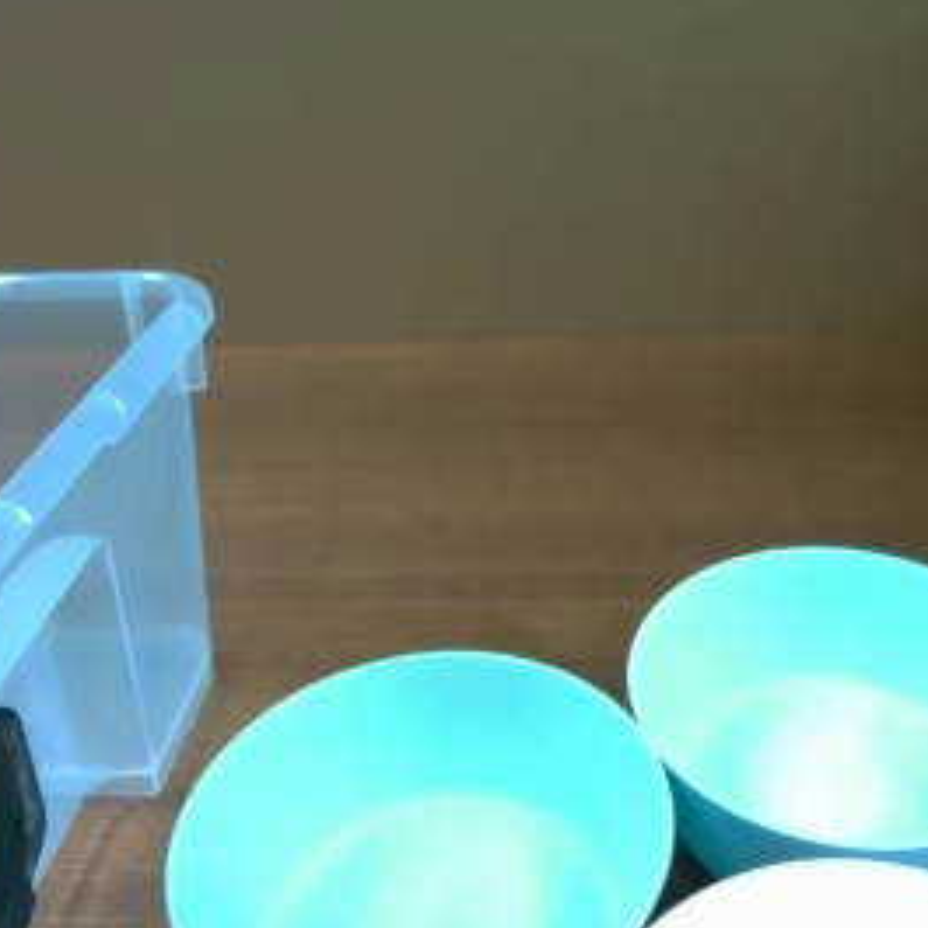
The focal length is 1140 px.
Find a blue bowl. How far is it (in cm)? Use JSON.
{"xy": [421, 842], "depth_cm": 31.7}
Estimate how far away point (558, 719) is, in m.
0.312
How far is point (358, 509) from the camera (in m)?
0.480
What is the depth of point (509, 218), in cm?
61.2
